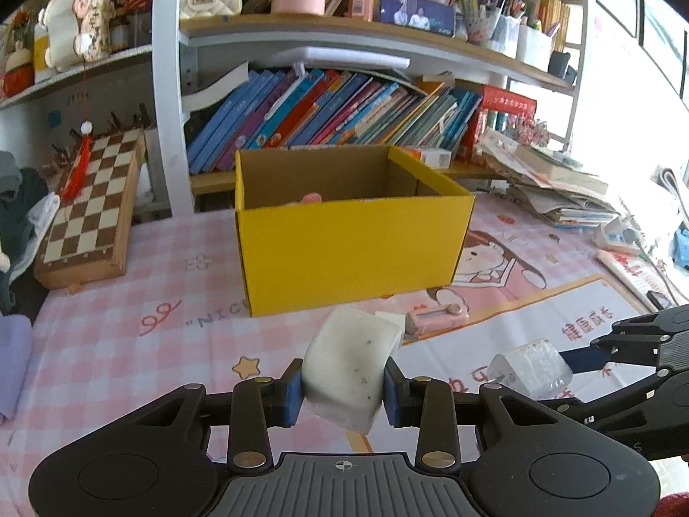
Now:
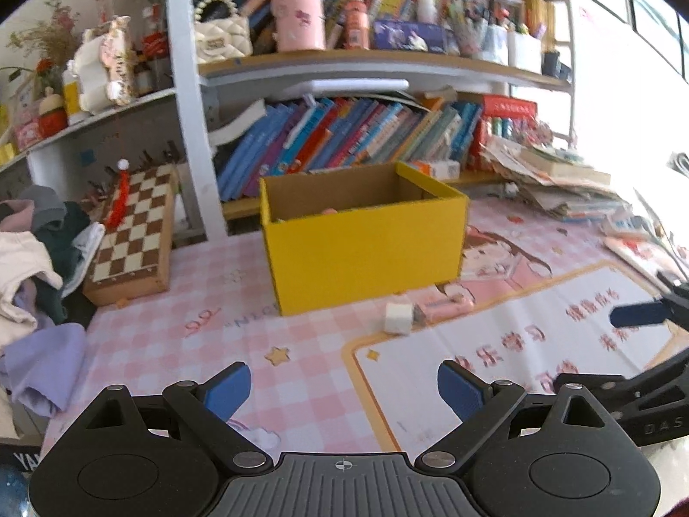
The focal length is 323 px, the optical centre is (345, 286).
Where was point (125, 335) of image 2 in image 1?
[76, 327]
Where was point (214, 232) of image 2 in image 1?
[180, 208]
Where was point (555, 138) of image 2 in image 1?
[551, 139]
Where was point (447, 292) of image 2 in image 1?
[440, 299]
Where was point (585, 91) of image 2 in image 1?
[587, 97]
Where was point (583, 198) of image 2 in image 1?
[578, 205]
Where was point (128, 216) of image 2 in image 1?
[86, 187]
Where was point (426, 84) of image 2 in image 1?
[425, 67]
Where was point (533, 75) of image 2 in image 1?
[539, 72]
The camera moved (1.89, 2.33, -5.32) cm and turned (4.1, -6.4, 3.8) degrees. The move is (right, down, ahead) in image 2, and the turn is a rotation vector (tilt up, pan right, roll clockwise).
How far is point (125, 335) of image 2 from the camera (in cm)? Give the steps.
Same point in image 1: (76, 327)
Lens distortion: too large to triangulate
Depth: about 36.1 cm
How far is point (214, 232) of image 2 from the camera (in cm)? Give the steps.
Same point in image 1: (180, 208)
Lens distortion: too large to triangulate
Depth: about 57.9 cm
